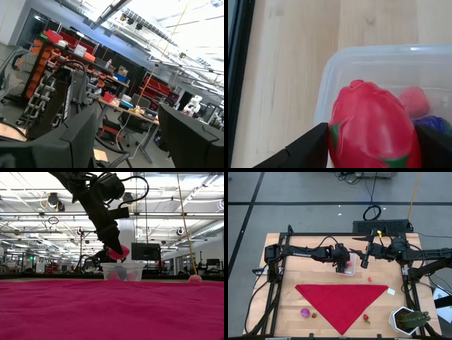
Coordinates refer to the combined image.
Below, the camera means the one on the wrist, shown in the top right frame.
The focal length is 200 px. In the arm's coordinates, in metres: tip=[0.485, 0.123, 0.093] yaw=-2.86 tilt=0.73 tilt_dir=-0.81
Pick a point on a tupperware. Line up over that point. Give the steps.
Tupperware: at (404, 48)
Where the gripper would land: (374, 134)
Error right in the image ≈ 0.012 m
Error up in the image ≈ 0.079 m
Image right, in the arm's axes = (cos(yaw), sin(yaw)) = (cos(-2.86), sin(-2.86)) = (-0.961, -0.278)
Image up, in the arm's axes = (-sin(yaw), cos(yaw)) = (0.278, -0.961)
Move = error right × image right + error up × image up = 0.012 × (-0.961, -0.278) + 0.079 × (0.278, -0.961) = (0.010, -0.079) m
Goal = tip + move = (0.485, 0.123) + (0.010, -0.079) = (0.495, 0.044) m
Length of the move = √(0.010² + (-0.079)²) = 0.080 m
Lined up to begin with (within 0.02 m)? 0.080 ≥ 0.02, so no
